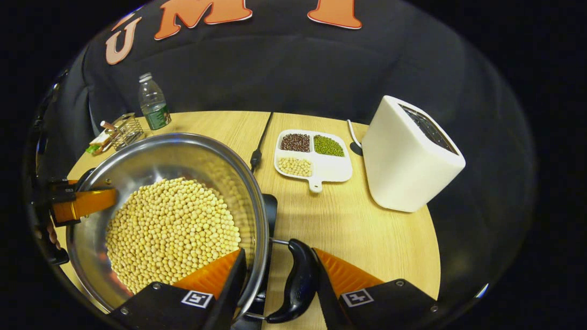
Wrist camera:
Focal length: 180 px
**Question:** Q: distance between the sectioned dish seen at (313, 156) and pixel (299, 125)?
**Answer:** Approximately 158mm

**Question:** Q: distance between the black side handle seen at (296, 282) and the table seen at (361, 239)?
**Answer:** Approximately 183mm

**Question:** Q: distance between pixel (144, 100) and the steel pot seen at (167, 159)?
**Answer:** Approximately 244mm

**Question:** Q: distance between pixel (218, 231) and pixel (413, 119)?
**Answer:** Approximately 381mm

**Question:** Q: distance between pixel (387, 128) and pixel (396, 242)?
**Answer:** Approximately 225mm

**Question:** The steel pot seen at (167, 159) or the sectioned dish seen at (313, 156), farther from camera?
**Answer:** The sectioned dish

